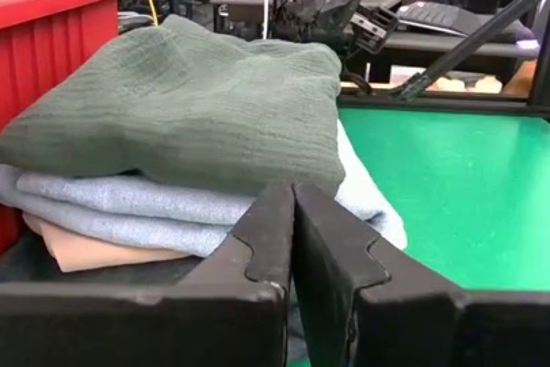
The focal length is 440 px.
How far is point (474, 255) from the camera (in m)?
0.376
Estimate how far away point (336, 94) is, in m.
0.315
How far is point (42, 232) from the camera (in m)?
0.277
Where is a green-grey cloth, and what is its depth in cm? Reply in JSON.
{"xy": [195, 107], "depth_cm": 24.3}
